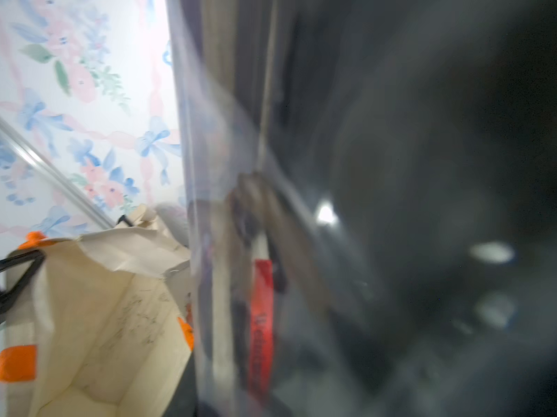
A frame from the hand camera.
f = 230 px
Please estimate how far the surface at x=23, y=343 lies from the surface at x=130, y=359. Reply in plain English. The distance is about 11.0 inches.
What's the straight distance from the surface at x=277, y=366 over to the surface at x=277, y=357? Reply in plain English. roughly 0.1 inches
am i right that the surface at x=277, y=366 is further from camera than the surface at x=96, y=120 No.
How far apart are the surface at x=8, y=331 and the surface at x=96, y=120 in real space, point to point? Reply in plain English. Roughly 22.7 inches in a straight line.
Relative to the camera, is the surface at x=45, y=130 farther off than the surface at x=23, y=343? Yes.
